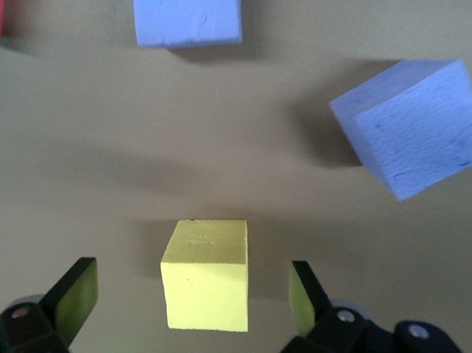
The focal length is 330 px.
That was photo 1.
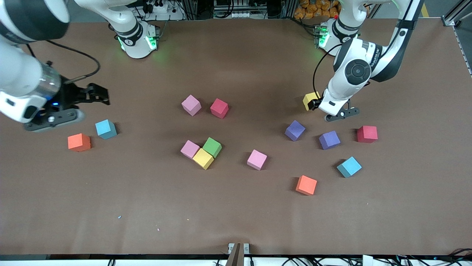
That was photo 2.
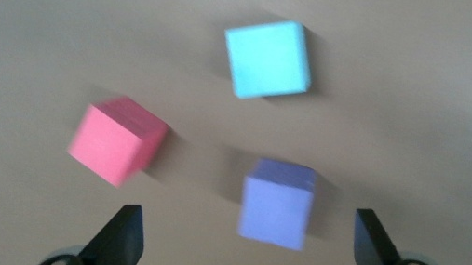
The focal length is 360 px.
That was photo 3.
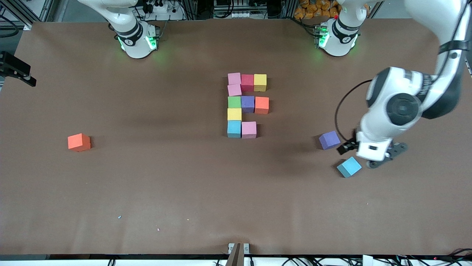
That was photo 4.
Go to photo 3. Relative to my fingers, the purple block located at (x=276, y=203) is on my right.
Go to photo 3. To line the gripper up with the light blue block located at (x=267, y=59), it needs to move 6 mm to the right.
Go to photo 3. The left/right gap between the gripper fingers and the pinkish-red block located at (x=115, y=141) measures 140 mm to the left.
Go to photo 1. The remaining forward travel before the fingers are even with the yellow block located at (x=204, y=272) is 59 mm.
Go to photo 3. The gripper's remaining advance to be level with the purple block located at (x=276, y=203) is 158 mm.
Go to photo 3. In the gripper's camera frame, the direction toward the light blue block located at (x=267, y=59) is up.
